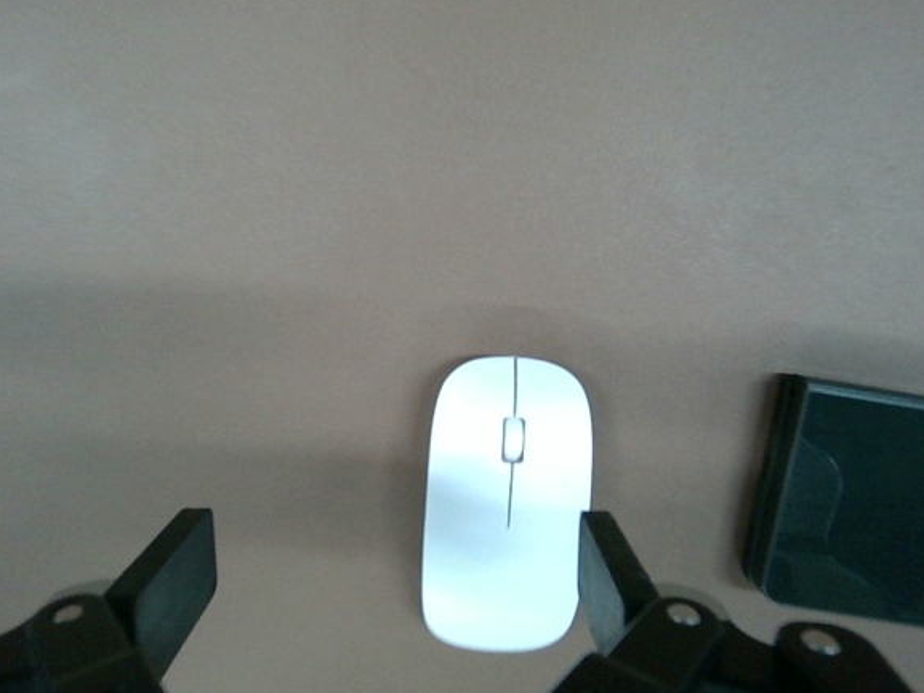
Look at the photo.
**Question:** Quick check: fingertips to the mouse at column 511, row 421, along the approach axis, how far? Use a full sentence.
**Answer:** Measured along the approach axis, the fingertips are short of the mouse at column 511, row 421 by 0.050 m.

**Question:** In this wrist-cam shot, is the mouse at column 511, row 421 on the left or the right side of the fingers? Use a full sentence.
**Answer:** The side of the gripper that the mouse at column 511, row 421 is on is the right.

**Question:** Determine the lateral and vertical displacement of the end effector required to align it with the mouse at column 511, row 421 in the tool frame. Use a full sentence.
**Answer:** The gripper should go 0.036 m to the right and 0.022 m up.

